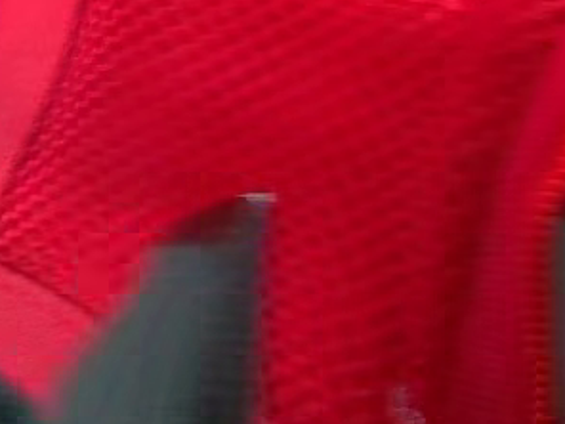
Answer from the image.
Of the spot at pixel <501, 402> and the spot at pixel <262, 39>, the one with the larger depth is the spot at pixel <262, 39>.
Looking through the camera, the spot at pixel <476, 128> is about 0.11 meters away.
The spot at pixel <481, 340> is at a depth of 0.09 meters.
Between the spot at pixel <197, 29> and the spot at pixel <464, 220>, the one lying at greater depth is the spot at pixel <197, 29>.
